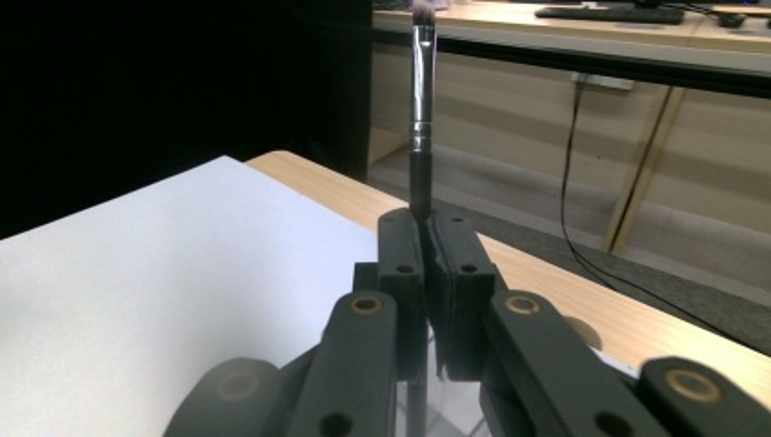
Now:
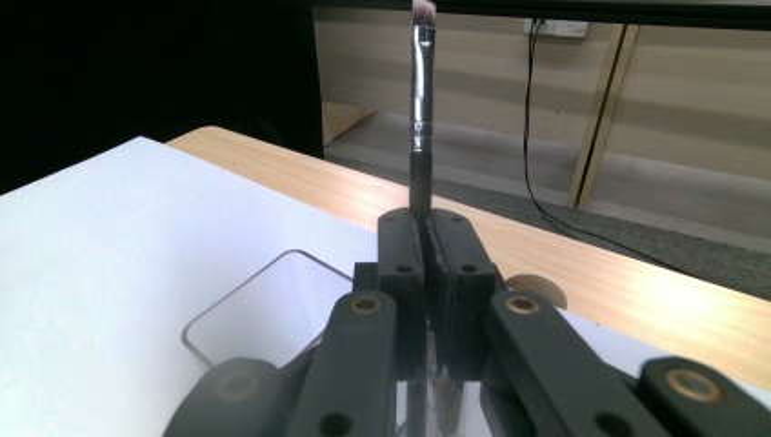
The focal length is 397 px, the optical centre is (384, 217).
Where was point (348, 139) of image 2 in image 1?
[389, 163]
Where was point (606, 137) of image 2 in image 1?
[646, 186]
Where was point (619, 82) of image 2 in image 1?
[663, 135]
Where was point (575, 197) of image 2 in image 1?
[610, 242]
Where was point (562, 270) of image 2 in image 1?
[599, 316]
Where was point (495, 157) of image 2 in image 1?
[532, 195]
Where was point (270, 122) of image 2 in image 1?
[322, 144]
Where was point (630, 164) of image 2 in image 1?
[668, 215]
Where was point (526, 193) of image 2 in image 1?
[560, 233]
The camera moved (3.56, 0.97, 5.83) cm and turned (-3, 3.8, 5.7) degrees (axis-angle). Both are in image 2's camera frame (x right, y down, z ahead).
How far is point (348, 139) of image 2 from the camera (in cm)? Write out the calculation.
Same point in image 1: (389, 163)
Lens distortion: small
Corrected for the turn = (389, 163) rotated by (3, -3.8, -5.7) degrees = (356, 143)
Disparity in x = 356 - 348 = 8 px, too small to triangulate
Estimated depth: about 201.8 cm
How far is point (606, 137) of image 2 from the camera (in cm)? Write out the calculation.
Same point in image 1: (646, 186)
Lens distortion: small
Corrected for the turn = (646, 186) rotated by (3, -3.8, -5.7) degrees = (606, 143)
Disparity in y = 143 - 137 = 6 px, too small to triangulate
Estimated depth: about 124.3 cm
